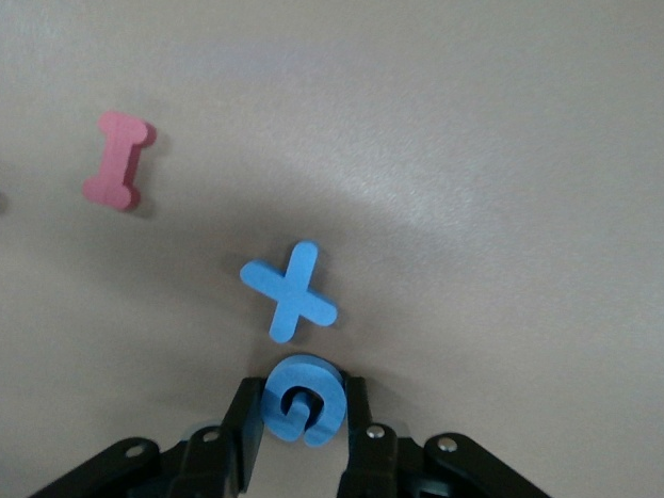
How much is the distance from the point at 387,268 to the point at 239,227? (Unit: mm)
55 mm
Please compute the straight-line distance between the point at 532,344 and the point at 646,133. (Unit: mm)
87 mm
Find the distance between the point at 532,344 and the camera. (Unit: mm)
154 mm
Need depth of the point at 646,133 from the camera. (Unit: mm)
147 mm
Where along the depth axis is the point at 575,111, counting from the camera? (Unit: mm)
146 mm
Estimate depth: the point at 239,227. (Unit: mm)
147 mm
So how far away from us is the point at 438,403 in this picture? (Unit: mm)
156 mm
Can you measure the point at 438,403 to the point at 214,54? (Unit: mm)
150 mm
